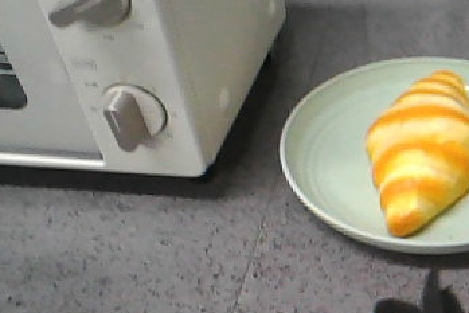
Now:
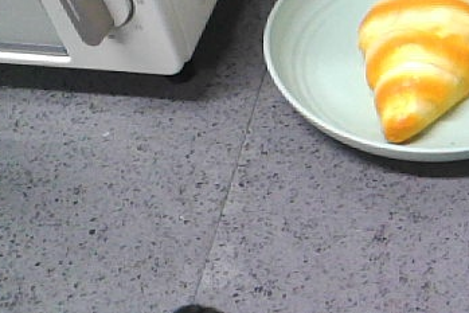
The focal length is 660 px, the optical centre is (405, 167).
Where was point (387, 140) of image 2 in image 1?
[391, 234]
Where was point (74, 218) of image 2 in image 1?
[100, 307]
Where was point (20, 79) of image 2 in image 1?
[56, 181]
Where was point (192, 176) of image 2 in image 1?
[210, 268]
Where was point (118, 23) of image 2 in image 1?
[152, 133]
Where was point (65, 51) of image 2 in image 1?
[100, 157]
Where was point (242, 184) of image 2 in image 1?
[256, 275]
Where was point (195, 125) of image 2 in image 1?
[214, 221]
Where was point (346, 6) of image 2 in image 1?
[353, 115]
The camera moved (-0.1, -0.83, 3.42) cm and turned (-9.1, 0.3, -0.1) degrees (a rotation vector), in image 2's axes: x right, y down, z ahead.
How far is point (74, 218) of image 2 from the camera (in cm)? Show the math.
In image 1: (100, 307)
Lens distortion: small
Corrected for the turn = (100, 307) rotated by (9.1, -0.3, 0.1) degrees = (102, 200)
Shift in x = 102 - 74 = 28 px
Pixels from centre = 102 - 405 = -303 px
Depth = (focal length * move right - pixels from centre * move ahead) / shift = (660 * (-0.1) - (-303) * 3.42) / 28 = (-66 - (-1036.26)) / 28 = 970.26 / 28 = 34.7 cm
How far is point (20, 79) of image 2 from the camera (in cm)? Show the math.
In image 1: (56, 181)
Lens distortion: small
Corrected for the turn = (56, 181) rotated by (9.1, -0.3, 0.1) degrees = (48, 75)
Shift in x = 48 - 20 = 28 px
Pixels from centre = 48 - 405 = -357 px
Depth = (focal length * move right - pixels from centre * move ahead) / shift = (660 * (-0.1) - (-357) * 3.42) / 28 = (-66 - (-1220.94)) / 28 = 1154.94 / 28 = 41.2 cm
